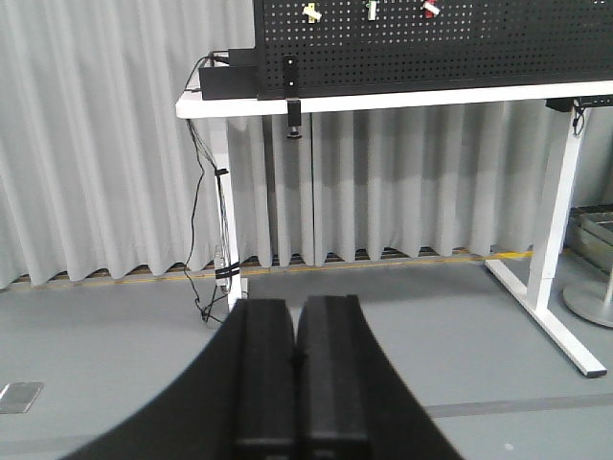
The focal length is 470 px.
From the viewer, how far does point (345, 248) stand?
1.982 meters

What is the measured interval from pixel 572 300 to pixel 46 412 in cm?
175.6

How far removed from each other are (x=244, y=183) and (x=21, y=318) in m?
0.966

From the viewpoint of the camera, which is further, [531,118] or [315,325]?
[531,118]

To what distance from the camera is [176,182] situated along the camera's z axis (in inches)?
72.68

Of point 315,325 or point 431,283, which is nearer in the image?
point 315,325

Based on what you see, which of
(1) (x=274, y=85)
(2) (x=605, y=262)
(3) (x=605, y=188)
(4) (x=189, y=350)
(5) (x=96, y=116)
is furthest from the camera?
(3) (x=605, y=188)

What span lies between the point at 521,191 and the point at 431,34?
117.3cm

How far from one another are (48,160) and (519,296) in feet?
5.937

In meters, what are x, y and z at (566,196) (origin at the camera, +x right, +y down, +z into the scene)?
(0.846, -0.040, 1.480)

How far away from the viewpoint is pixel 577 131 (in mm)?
1364

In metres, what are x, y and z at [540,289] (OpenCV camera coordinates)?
(0.839, 0.275, 1.623)

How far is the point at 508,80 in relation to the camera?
1081 mm

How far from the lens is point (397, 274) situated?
1.962 m

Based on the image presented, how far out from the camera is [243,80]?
1.060m

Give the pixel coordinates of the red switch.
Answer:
[431, 9]

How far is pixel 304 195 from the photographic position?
1861 mm

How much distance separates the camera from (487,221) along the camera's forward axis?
1969 millimetres

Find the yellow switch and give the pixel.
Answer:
(311, 12)
